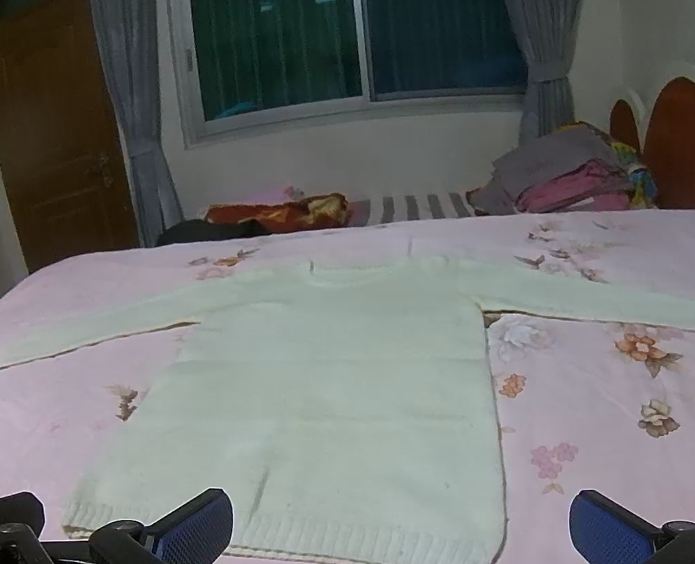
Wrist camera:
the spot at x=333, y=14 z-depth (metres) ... 2.15
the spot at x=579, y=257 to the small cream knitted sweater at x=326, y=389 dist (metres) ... 0.48
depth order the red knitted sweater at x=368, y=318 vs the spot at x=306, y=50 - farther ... red knitted sweater not found
